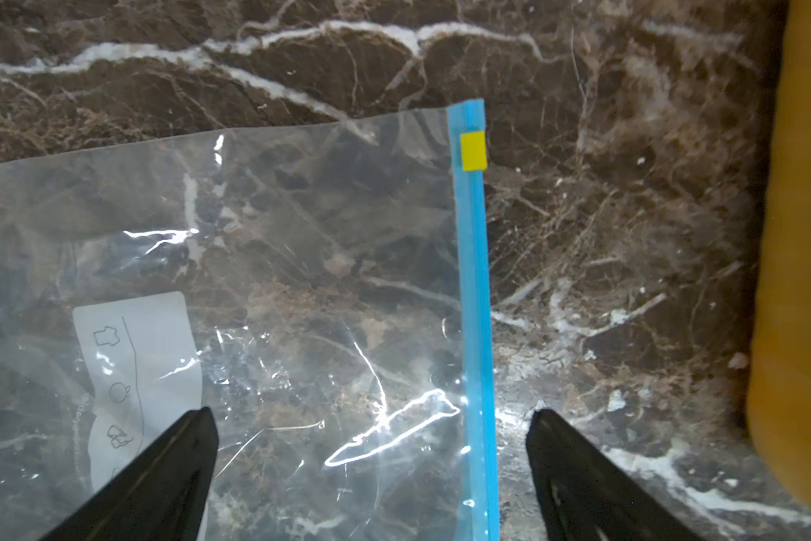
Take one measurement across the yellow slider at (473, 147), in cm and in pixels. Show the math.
True size ≈ 1.4 cm
Edge pixels: (472, 132), (475, 170)
Size in the image = √((475 − 472)² + (170 − 132)²) = 38 px
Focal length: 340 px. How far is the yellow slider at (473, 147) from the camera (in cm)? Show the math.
Depth = focal length × true size ÷ size in the image = 340 × 1.4 ÷ 38 = 12.5 cm
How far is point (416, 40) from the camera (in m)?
0.158
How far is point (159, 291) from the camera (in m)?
0.164
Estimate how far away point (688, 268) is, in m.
0.164
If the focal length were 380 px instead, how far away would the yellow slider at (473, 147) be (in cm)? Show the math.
Depth = focal length × true size ÷ size in the image = 380 × 1.4 ÷ 38 = 14.0 cm
